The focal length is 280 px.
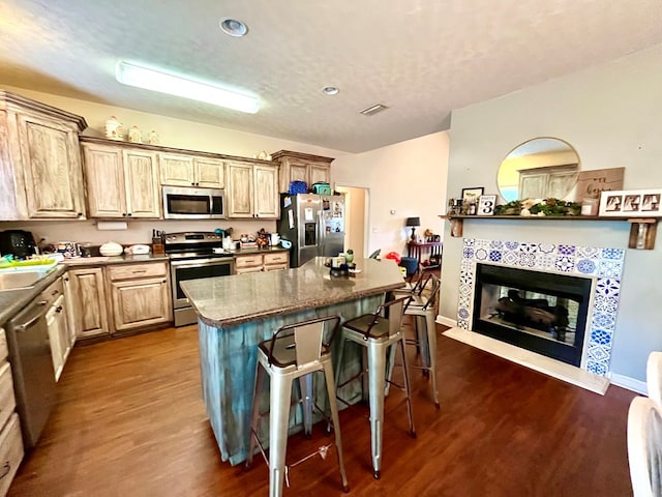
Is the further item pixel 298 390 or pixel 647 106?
pixel 647 106

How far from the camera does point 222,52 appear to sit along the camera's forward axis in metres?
2.20

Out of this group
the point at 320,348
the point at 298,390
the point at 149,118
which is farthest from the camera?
the point at 149,118

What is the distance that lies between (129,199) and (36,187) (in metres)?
0.81

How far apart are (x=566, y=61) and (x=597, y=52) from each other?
0.61 ft

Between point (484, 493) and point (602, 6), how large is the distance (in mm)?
2910

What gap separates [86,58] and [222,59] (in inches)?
45.2

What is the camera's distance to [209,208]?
388 cm

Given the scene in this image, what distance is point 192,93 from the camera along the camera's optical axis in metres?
2.81

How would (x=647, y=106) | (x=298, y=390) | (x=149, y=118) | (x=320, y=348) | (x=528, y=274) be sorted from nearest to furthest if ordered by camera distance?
(x=320, y=348) < (x=298, y=390) < (x=647, y=106) < (x=528, y=274) < (x=149, y=118)

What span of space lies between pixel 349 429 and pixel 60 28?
11.3ft

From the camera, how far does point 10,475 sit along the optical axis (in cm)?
144

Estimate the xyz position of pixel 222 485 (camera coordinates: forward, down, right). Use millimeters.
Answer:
(1509, 1291, -590)

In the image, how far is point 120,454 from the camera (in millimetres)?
1688

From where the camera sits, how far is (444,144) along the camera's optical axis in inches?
292

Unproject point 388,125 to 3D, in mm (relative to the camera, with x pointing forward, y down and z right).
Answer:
(3961, -1757, 823)

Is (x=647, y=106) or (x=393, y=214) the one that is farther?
(x=393, y=214)

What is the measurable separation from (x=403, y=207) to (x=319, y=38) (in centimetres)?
566

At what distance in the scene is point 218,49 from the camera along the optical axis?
2.16 m

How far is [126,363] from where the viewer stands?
266cm

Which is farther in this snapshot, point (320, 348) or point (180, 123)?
point (180, 123)

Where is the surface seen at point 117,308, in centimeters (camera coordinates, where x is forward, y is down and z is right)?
(311, 67, -241)

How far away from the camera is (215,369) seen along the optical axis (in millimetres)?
1548
